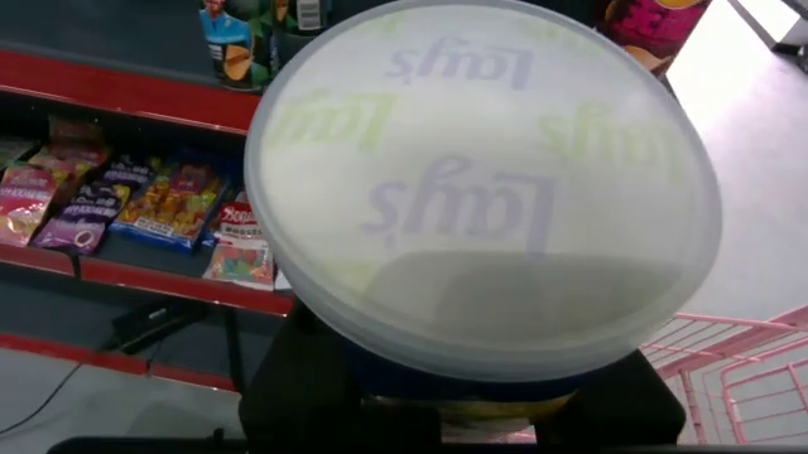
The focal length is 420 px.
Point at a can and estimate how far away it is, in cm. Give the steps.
Pixel: (240, 44)
Edge pixels: (208, 49), (272, 39)
Apparent span = sqrt((272 - 208)^2 + (49 - 39)^2) = 65 px
True span ≈ 5.9 cm
Distance from the camera = focal length * true span / apparent span = 420 * 5.9 / 65 = 38.1 cm
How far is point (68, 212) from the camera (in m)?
0.783
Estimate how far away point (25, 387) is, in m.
1.018
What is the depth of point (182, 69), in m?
0.426
